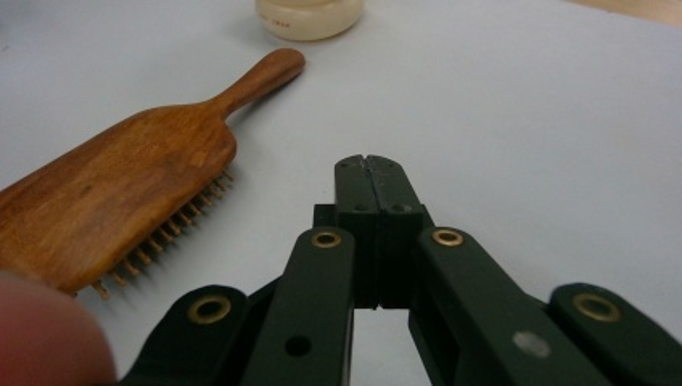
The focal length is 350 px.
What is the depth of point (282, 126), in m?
0.26
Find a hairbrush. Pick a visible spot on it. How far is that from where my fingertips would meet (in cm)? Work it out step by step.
Where the fingertips would meet: pixel (368, 213), depth ~ 11.2 cm
Hairbrush: pixel (121, 193), depth ~ 18.3 cm
Ahead = object depth - fingertip depth = 18.3 - 11.2 = 7.1 cm
Right of the fingertips ~ -12.4 cm
Down from the fingertips ~ -0.6 cm
Total distance = sqrt(ahead**2 + right**2 + down**2) = sqrt(7.1**2 + (-12.4)**2 + (-0.6)**2) = 14.3 cm
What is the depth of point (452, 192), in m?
0.21
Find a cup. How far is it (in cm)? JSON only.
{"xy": [311, 18], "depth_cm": 29.6}
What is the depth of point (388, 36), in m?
0.32
